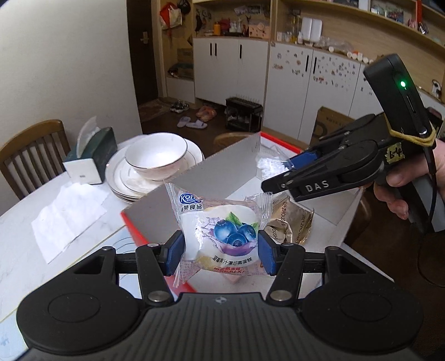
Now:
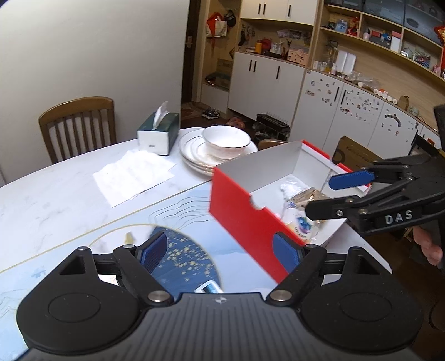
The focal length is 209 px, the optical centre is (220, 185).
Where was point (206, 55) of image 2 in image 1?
[165, 47]
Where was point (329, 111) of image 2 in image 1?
[302, 82]
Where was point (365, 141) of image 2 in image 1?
[345, 109]
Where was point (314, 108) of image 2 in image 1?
[285, 82]
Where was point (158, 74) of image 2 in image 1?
[106, 80]
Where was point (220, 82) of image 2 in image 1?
[183, 72]
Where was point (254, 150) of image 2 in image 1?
[199, 159]
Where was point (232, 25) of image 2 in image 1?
[187, 12]
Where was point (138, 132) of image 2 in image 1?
[64, 164]
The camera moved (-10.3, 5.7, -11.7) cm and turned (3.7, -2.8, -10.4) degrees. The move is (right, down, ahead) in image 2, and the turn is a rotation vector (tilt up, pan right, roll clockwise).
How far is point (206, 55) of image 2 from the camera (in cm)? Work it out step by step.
In image 1: (165, 47)
Lens distortion: too large to triangulate
Depth ≈ 268.1 cm
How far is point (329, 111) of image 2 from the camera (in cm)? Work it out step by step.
In image 1: (302, 82)
Lens distortion: too large to triangulate
Depth ≈ 167.0 cm
